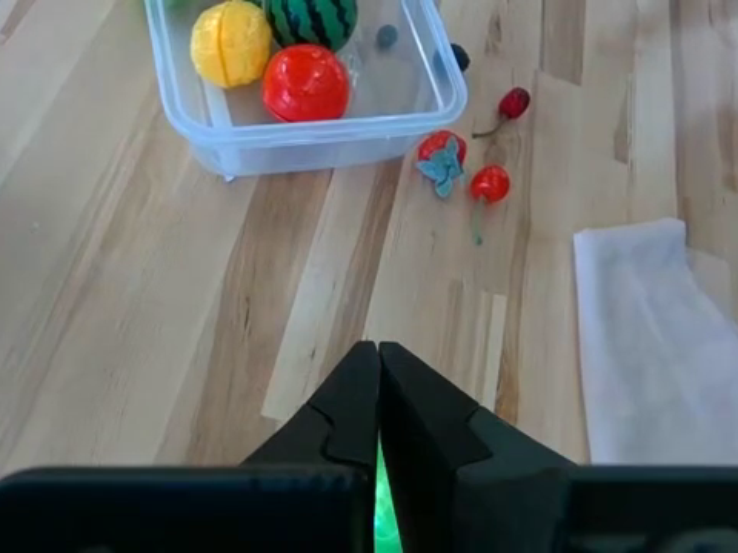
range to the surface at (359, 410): 7cm.
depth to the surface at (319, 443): 6cm.
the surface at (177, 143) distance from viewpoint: 30cm.
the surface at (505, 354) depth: 31cm.
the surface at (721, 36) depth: 50cm.
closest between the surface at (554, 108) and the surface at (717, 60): The surface at (554, 108).
